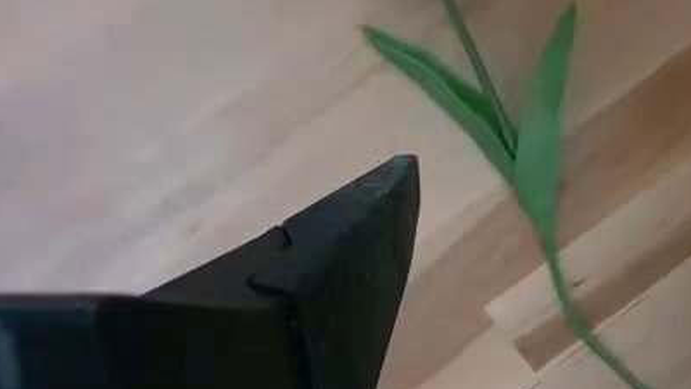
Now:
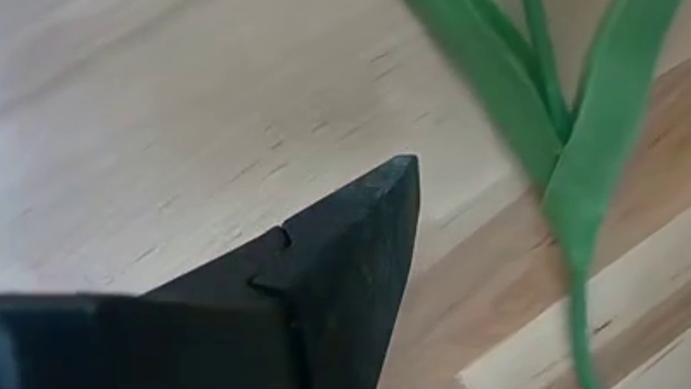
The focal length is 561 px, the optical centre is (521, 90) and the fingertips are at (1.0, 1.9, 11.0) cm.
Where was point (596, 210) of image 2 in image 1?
[548, 203]
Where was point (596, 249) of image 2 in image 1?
[558, 230]
